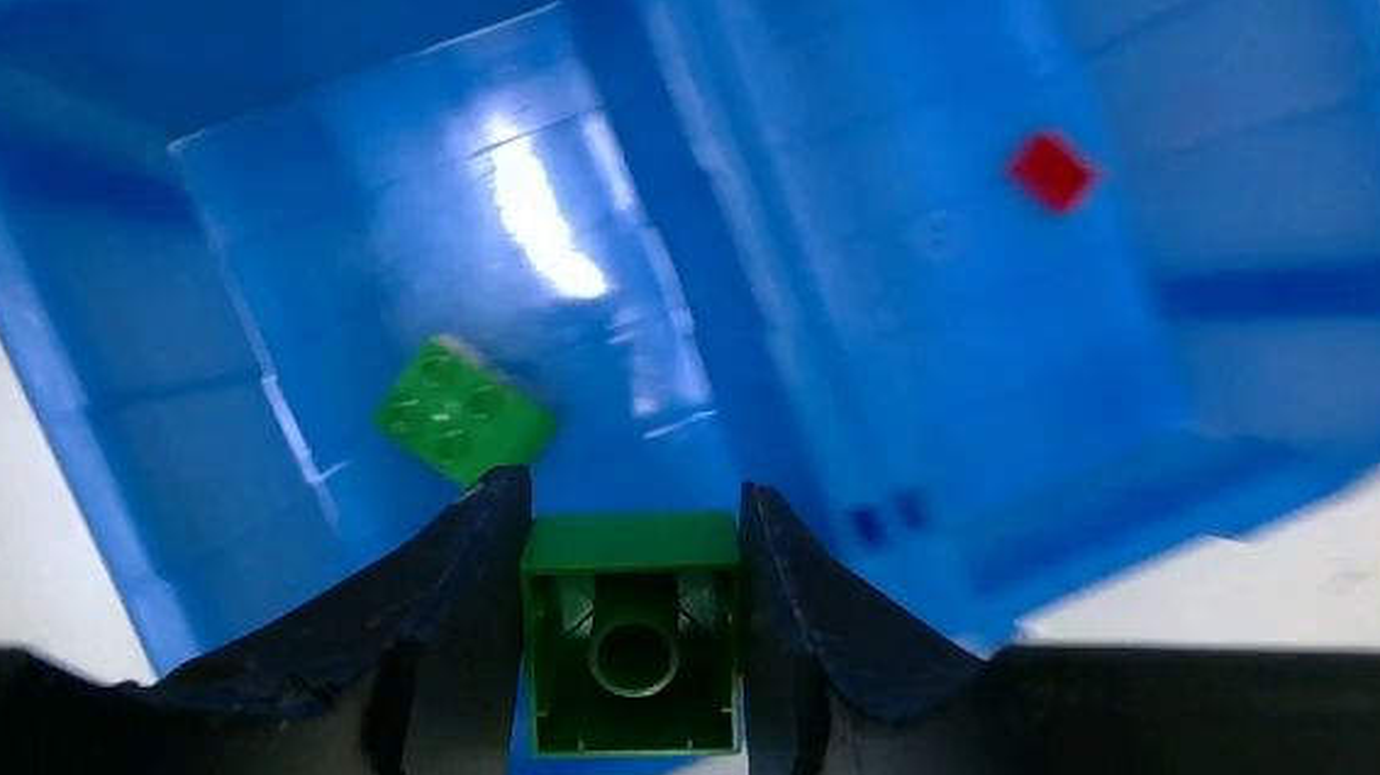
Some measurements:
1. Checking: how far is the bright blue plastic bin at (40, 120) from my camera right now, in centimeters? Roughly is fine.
about 21cm
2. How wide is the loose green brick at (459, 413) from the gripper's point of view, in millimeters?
about 44mm
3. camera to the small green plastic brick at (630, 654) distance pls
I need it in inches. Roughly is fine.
about 5in
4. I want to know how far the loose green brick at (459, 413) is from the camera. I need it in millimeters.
about 279mm
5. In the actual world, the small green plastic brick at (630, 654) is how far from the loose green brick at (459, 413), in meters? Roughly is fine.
about 0.16m
